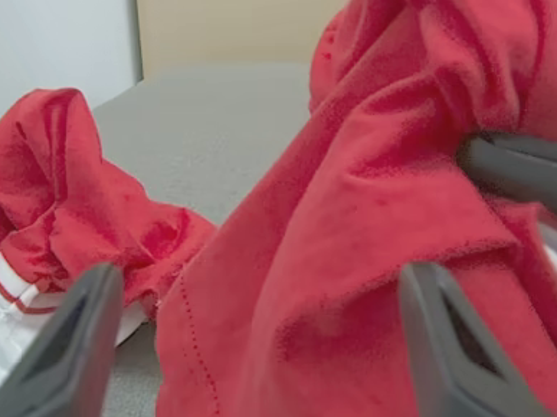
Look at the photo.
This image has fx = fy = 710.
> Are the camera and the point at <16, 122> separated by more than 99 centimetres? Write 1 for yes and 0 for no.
0
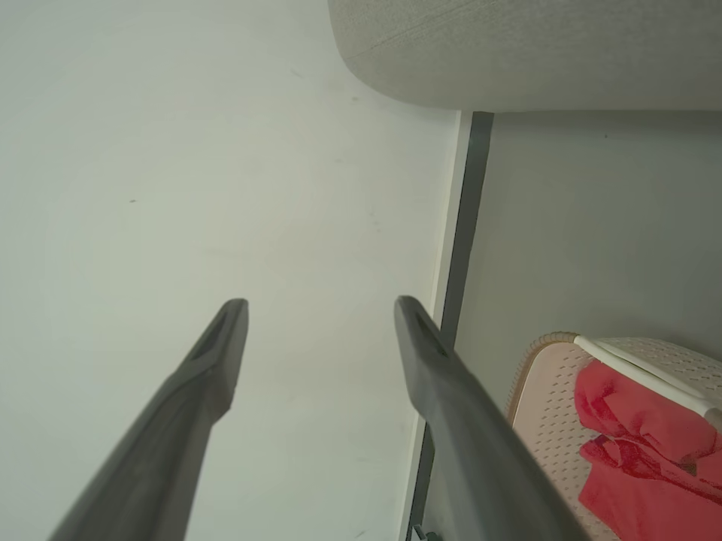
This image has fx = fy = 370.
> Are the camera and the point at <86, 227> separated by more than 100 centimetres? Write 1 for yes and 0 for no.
0
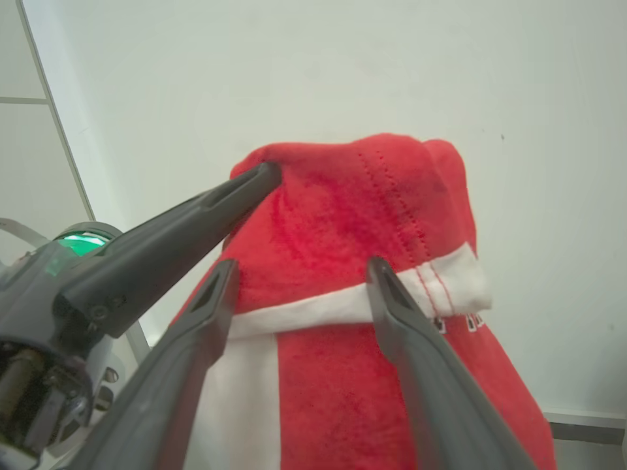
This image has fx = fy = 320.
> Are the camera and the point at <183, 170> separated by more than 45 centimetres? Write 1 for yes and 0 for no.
1
